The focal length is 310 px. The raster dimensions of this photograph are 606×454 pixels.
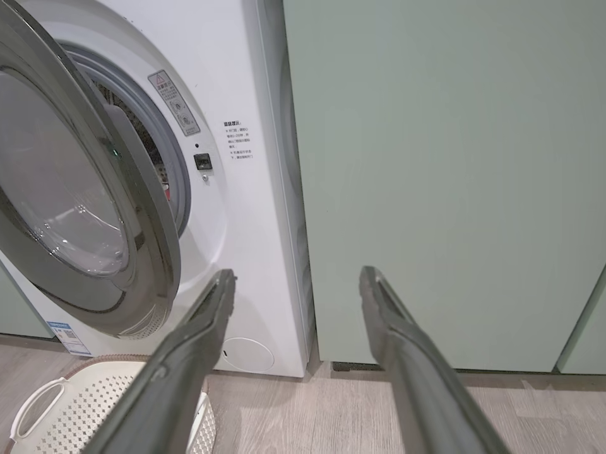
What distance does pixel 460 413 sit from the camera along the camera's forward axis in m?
0.059

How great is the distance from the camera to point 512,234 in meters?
0.412

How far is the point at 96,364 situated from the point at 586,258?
0.811 meters

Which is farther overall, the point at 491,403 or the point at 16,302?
the point at 16,302

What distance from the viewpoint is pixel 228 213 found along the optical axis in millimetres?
439

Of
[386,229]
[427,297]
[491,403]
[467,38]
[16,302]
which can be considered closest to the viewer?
[467,38]

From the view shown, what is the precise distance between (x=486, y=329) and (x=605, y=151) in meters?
0.299

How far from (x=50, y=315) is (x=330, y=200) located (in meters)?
0.689

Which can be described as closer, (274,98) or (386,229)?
(274,98)

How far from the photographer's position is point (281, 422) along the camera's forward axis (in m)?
0.574

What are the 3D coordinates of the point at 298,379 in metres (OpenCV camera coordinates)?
(-0.011, 0.323, 0.652)

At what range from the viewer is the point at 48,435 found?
0.489 metres

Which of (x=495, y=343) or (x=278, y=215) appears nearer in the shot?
(x=278, y=215)

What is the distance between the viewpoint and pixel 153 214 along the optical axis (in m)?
0.298

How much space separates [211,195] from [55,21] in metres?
0.276

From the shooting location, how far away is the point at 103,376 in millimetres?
569

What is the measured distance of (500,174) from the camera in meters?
0.373

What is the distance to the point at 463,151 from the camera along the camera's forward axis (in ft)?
1.194

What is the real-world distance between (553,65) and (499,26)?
0.070 metres

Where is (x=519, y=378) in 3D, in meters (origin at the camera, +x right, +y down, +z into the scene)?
(0.435, 0.305, 0.621)

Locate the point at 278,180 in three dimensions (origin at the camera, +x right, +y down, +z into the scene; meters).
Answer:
(-0.033, -0.061, 0.413)

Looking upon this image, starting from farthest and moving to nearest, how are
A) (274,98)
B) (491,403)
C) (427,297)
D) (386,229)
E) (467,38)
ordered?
1. (491,403)
2. (427,297)
3. (386,229)
4. (274,98)
5. (467,38)

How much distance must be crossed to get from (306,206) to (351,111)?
0.442ft
